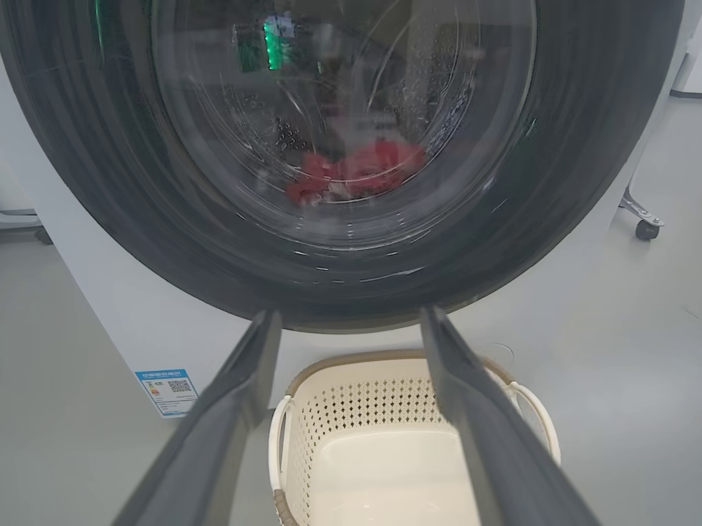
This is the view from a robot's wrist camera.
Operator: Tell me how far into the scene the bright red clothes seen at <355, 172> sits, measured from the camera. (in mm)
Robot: 404
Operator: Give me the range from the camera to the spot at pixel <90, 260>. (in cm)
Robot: 33.2
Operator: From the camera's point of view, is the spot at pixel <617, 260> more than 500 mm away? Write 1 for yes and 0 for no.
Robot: 1
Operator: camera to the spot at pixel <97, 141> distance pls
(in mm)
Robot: 256
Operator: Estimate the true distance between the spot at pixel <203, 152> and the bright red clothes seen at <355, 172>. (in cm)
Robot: 16.2
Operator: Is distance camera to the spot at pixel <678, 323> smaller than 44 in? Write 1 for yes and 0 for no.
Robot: 1
